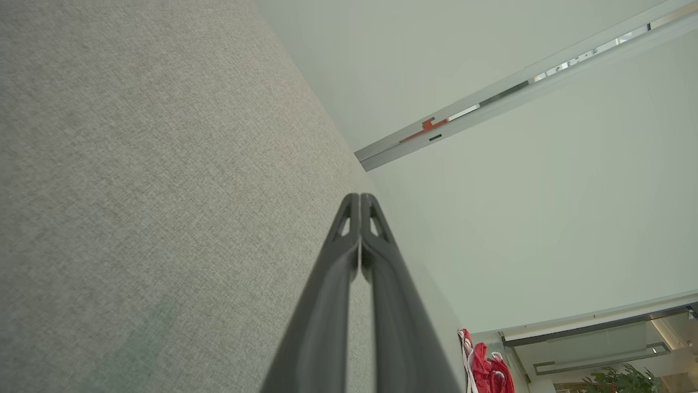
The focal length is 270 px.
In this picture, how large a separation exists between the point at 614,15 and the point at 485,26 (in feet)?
0.863

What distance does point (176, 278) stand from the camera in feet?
0.514

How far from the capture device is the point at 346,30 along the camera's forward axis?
64.4 centimetres

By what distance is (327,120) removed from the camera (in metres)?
0.429

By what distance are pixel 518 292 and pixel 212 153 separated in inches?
45.69

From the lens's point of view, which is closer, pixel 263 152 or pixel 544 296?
pixel 263 152

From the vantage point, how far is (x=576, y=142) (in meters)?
0.678

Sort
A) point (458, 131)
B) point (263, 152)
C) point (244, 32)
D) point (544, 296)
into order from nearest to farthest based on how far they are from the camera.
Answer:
point (263, 152) → point (244, 32) → point (458, 131) → point (544, 296)

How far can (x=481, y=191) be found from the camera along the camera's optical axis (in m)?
0.799

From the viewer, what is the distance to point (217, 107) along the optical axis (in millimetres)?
230

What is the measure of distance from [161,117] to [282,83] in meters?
0.189

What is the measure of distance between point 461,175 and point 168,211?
76.5 cm

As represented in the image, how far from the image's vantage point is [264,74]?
316 millimetres

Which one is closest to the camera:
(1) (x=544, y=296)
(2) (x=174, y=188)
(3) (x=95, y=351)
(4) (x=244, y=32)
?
(3) (x=95, y=351)

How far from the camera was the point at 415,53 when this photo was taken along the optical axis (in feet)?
2.111

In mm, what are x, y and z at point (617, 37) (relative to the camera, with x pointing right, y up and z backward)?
(580, 325, -539)

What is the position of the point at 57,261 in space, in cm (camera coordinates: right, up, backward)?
(-13.6, -3.4, -11.6)

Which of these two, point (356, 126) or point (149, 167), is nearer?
point (149, 167)

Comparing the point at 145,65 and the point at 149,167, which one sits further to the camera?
the point at 145,65

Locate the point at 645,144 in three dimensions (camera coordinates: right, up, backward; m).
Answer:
(0.761, 0.111, -0.643)

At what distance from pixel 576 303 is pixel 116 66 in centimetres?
139.0

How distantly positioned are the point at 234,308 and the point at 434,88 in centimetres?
66.8

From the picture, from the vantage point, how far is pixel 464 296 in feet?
3.435
